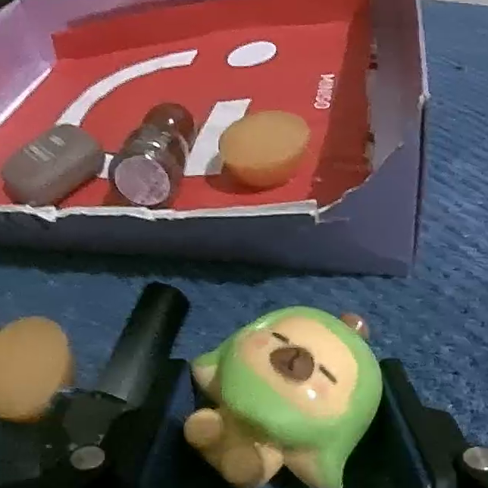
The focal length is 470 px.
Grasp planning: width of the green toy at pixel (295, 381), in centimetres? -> 4.0 cm
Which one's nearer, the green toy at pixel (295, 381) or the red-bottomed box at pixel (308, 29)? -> The green toy
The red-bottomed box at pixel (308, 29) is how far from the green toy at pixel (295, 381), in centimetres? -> 26.3 cm
